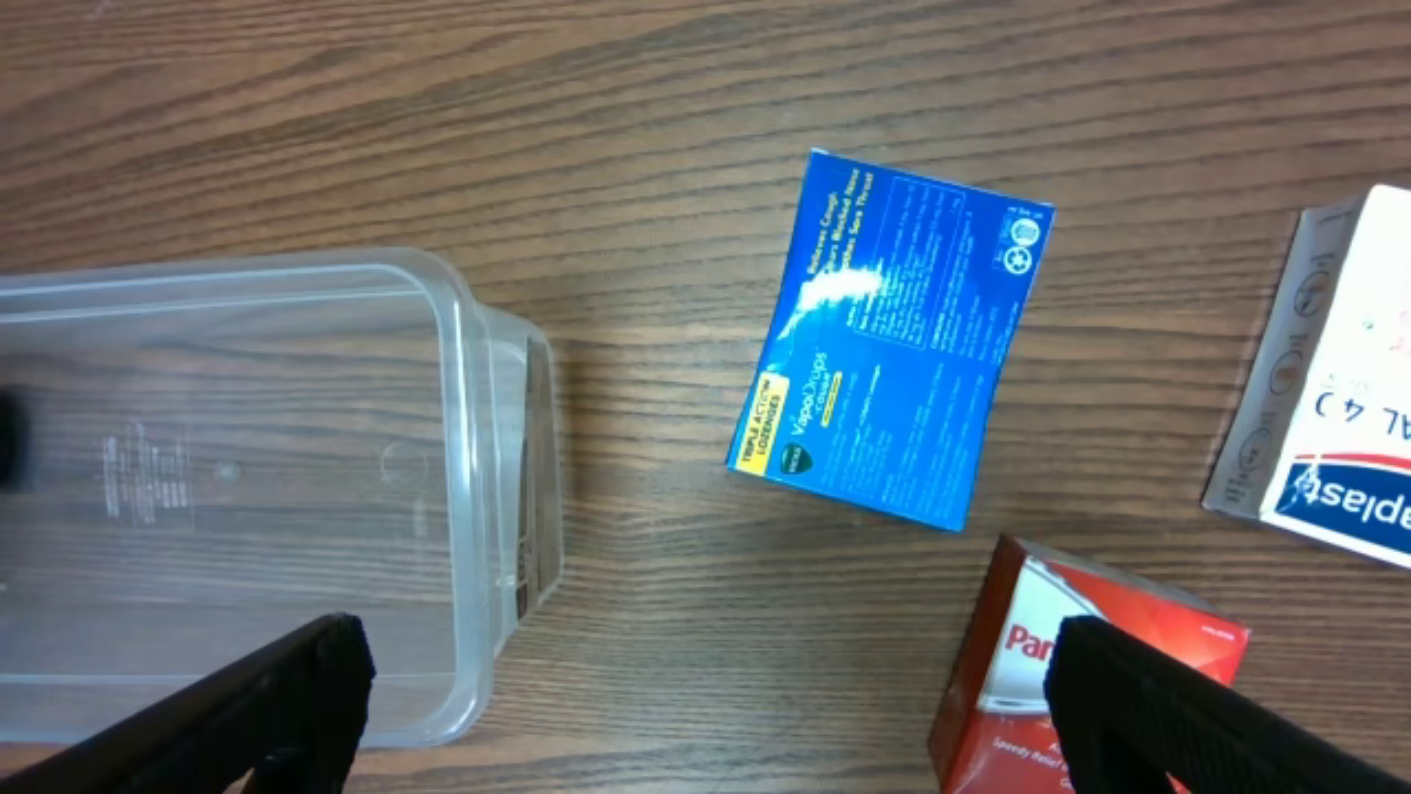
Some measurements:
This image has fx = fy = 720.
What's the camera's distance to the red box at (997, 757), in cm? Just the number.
23.1
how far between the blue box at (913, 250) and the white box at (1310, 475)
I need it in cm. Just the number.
13.5
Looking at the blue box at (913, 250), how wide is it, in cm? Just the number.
7.5
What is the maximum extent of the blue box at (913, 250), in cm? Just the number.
10.9
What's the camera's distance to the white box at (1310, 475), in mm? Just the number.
211
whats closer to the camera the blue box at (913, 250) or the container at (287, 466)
blue box
